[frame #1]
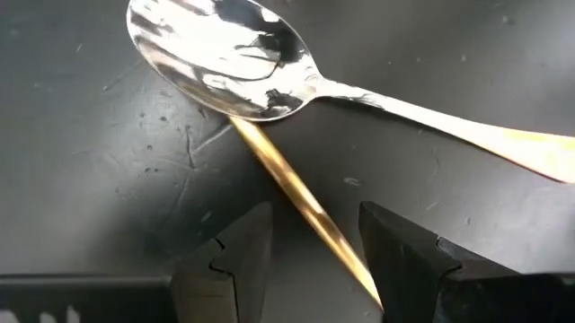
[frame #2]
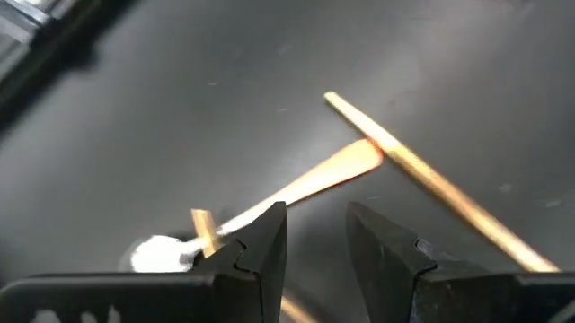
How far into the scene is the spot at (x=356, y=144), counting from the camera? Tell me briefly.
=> Around 158 mm.
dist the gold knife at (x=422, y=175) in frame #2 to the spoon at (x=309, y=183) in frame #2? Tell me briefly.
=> Looks like 58 mm.
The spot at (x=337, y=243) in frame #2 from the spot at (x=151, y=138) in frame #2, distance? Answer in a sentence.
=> It's about 124 mm.
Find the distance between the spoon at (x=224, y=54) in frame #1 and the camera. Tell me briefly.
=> Around 102 mm.
